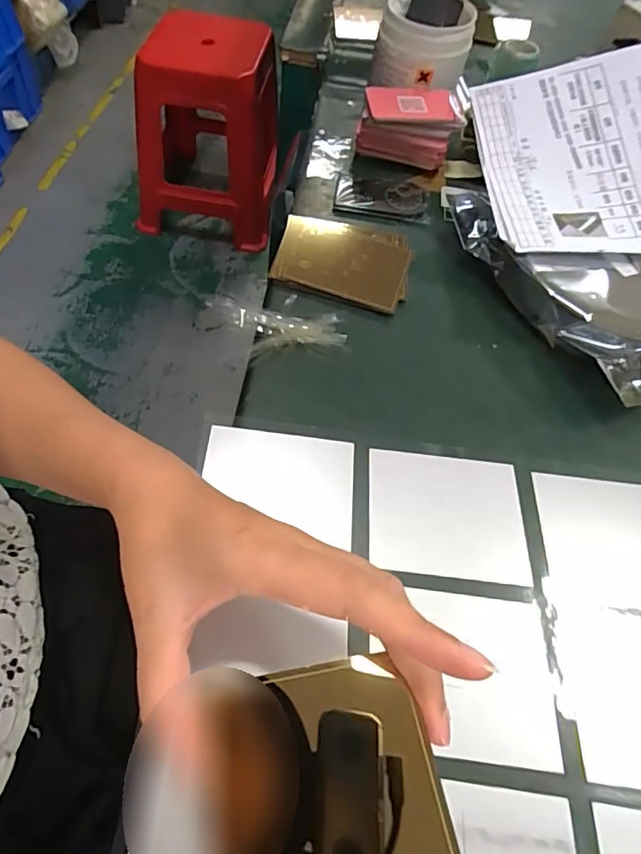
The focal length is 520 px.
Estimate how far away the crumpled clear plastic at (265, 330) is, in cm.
40.4
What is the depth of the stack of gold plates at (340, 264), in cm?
45.0
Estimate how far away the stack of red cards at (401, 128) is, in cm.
52.5
